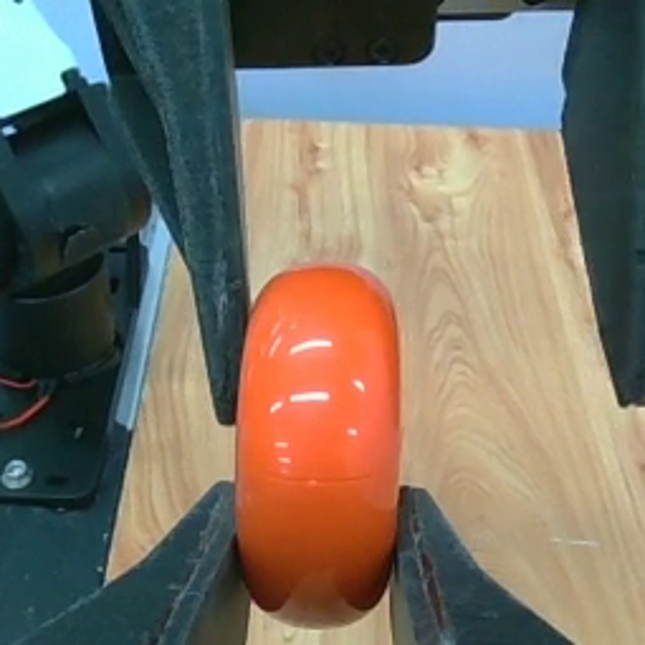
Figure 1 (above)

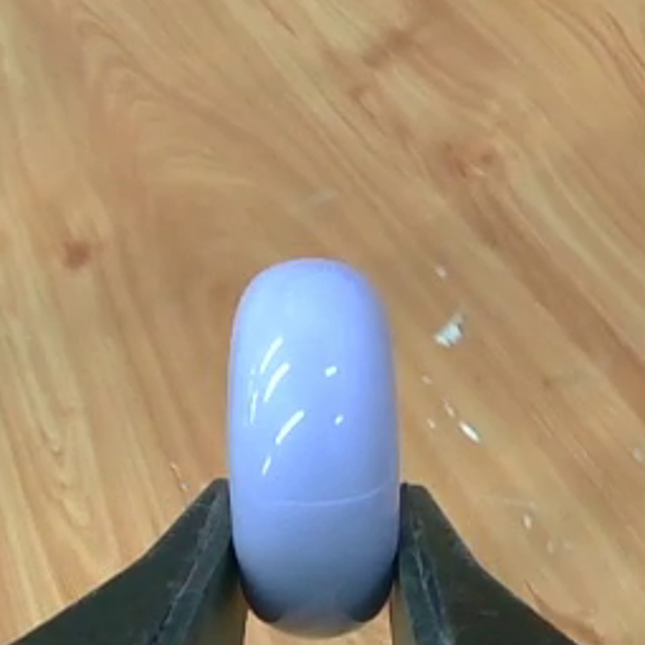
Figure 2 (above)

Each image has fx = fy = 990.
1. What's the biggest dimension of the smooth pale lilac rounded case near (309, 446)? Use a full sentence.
Taking its longest dimension, the smooth pale lilac rounded case near (309, 446) measures about 4.7 cm.
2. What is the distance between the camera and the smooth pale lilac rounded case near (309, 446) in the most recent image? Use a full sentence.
The image puts the smooth pale lilac rounded case near (309, 446) in the most recent image at a depth of 11.0 cm.
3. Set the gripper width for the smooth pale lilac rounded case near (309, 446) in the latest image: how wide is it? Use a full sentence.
The smooth pale lilac rounded case near (309, 446) in the latest image measures 2.0 cm across.
